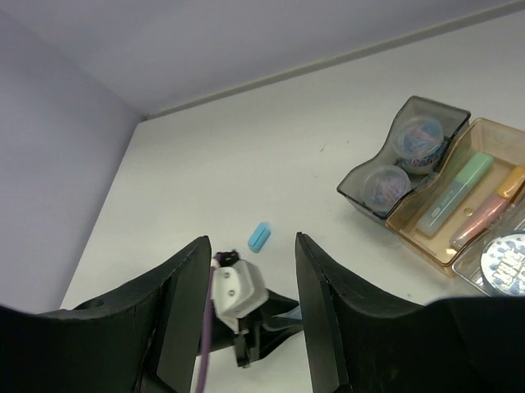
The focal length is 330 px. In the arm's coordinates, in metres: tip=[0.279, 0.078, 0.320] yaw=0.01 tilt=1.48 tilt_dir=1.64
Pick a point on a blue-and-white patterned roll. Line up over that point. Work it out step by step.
Blue-and-white patterned roll: at (510, 260)
Spot straight below the gripper: (405, 340)
Gap right in the image: about 0.114 m
Gap up in the image: about 0.041 m
Image right, in the arm's axes = (cos(yaw), sin(yaw)) = (cos(0.01), sin(0.01)) = (1.000, 0.010)
Image up, in the arm's axes = (-sin(yaw), cos(yaw)) = (-0.010, 1.000)
Move = gap right * image right + gap up * image up = 0.114 * (1.000, 0.010) + 0.041 * (-0.010, 1.000) = (0.114, 0.042) m
Target = tip + move = (0.279, 0.078) + (0.114, 0.042) = (0.393, 0.120) m
Distance to move = sqrt(0.114^2 + 0.042^2) = 0.121 m
Lined up already (within 0.02 m)? 0.121 >= 0.02, so no
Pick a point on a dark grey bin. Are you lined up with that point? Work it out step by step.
Dark grey bin: at (356, 180)
Spot straight below the gripper: (405, 340)
Gap right in the image: about -0.002 m
Gap up in the image: about 0.180 m
Image right, in the arm's axes = (cos(yaw), sin(yaw)) = (cos(0.01), sin(0.01)) = (1.000, 0.010)
Image up, in the arm's axes = (-sin(yaw), cos(yaw)) = (-0.010, 1.000)
Move = gap right * image right + gap up * image up = -0.002 * (1.000, 0.010) + 0.180 * (-0.010, 1.000) = (-0.004, 0.180) m
Target = tip + move = (0.279, 0.078) + (-0.004, 0.180) = (0.275, 0.258) m
Distance to move = sqrt((-0.004)^2 + 0.180^2) = 0.180 m
Lined up (within 0.02 m)? 0.180 >= 0.02, so no
